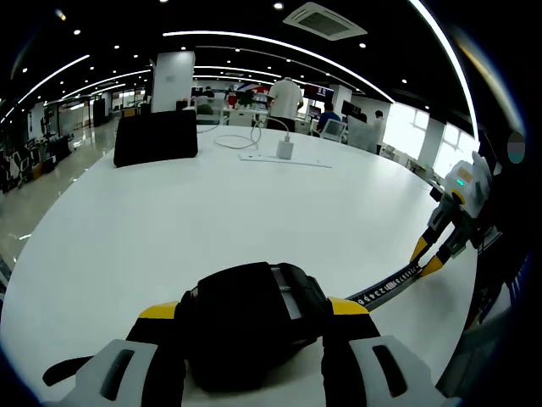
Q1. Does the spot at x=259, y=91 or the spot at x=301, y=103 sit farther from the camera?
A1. Between the spot at x=259, y=91 and the spot at x=301, y=103, the object deeper in the scene is the spot at x=259, y=91.

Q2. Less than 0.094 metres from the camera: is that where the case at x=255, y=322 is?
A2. Yes

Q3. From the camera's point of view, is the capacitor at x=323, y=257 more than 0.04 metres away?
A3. I can't see the capacitor here.

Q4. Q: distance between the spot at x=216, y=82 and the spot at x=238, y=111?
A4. The distance from the spot at x=216, y=82 to the spot at x=238, y=111 is 3.85 metres.

